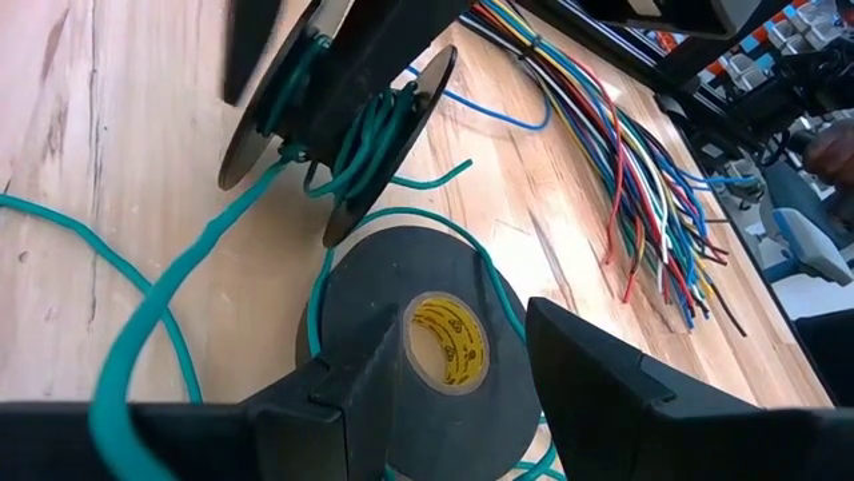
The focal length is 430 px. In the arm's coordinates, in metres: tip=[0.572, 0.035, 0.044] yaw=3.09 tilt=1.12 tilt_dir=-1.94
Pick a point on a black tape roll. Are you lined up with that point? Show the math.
Black tape roll: pixel (463, 433)
Where the gripper would land if lowered vertically: (412, 360)
Offset right in the picture ≈ 0.011 m
Offset up in the picture ≈ -0.021 m
Picture right, in the arm's axes = (cos(yaw), sin(yaw)) = (cos(3.09), sin(3.09)) = (-0.999, 0.052)
Picture up, in the arm's axes = (-sin(yaw), cos(yaw)) = (-0.052, -0.999)
Move = offset right × picture right + offset up × picture up = 0.011 × (-0.999, 0.052) + (-0.021) × (-0.052, -0.999) = (-0.010, 0.022) m
New position = tip + move = (0.572, 0.035) + (-0.010, 0.022) = (0.562, 0.057) m
Distance to move = √((-0.010)² + 0.022²) = 0.024 m
Lined up (within 0.02 m)? 0.024 ≥ 0.02, so no
